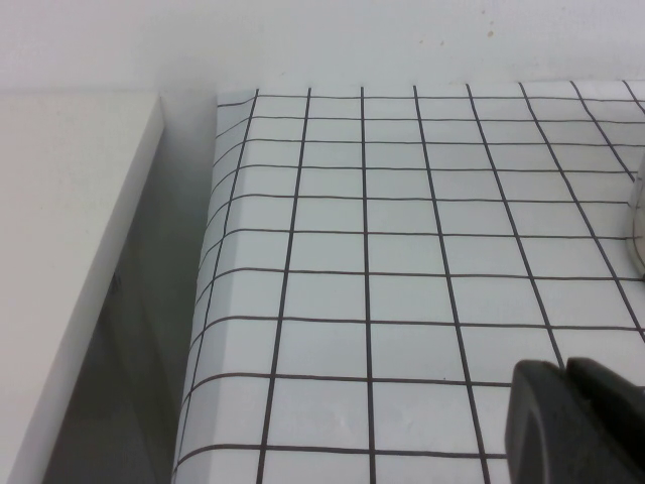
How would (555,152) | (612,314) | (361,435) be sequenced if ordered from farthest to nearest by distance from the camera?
(555,152)
(612,314)
(361,435)

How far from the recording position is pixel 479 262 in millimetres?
365

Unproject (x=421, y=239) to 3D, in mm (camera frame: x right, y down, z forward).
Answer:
(65, -7, 382)

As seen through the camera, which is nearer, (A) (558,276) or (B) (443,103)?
(A) (558,276)

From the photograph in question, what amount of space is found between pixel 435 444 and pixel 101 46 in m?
0.426

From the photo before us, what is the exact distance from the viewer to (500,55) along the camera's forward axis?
1.761 ft

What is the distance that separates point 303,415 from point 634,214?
24.2 cm

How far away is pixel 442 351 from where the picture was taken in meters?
0.313

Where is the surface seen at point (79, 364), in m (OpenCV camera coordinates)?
(-0.130, 0.062, 0.333)

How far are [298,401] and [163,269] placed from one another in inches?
16.36

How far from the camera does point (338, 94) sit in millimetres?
534

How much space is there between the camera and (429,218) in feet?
1.308

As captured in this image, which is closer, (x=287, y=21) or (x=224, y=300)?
(x=224, y=300)

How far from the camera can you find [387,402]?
28.9 centimetres

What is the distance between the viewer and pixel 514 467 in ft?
0.356

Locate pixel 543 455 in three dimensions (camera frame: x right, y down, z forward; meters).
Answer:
(0.031, 0.028, 0.084)

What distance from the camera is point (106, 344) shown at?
617 mm

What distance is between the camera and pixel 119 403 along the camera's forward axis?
658 mm

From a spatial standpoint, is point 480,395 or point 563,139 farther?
point 563,139

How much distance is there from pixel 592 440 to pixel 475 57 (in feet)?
1.654

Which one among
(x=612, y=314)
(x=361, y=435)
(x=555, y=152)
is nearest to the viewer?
(x=361, y=435)

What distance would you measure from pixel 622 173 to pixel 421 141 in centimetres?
14.5
